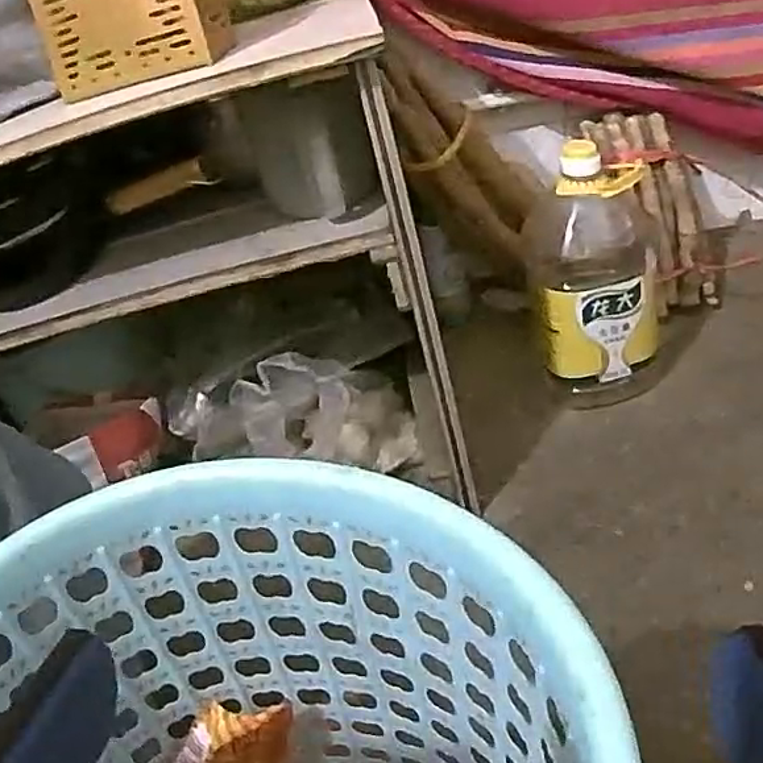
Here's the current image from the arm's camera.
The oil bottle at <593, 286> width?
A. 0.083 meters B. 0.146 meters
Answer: B. 0.146 meters
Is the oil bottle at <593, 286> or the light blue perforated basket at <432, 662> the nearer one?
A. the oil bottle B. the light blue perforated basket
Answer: B. the light blue perforated basket
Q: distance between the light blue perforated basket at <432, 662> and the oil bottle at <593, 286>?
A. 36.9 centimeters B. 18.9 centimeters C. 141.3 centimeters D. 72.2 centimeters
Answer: D. 72.2 centimeters
